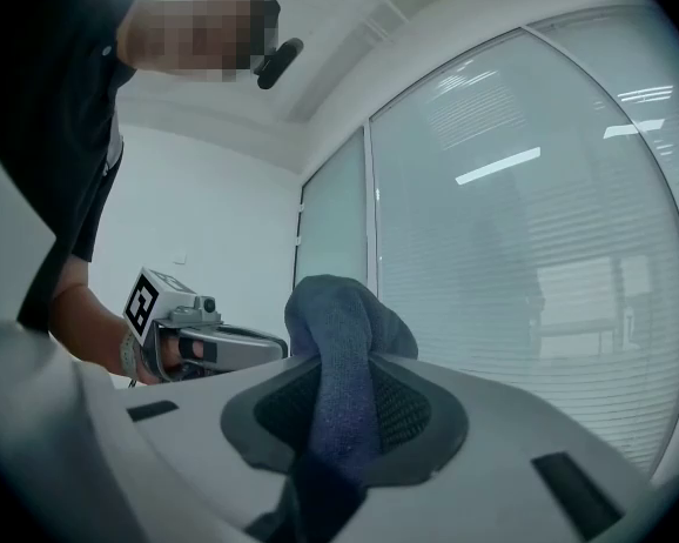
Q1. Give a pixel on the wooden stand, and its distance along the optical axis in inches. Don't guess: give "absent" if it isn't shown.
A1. absent

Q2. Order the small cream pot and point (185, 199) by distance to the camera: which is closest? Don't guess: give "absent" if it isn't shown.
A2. absent

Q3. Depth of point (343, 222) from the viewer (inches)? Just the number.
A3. 40.6

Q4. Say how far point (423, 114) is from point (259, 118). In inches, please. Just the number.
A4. 73.8

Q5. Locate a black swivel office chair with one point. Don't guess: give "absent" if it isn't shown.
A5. absent

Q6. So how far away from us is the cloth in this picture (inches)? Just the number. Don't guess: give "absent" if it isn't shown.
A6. 3.7

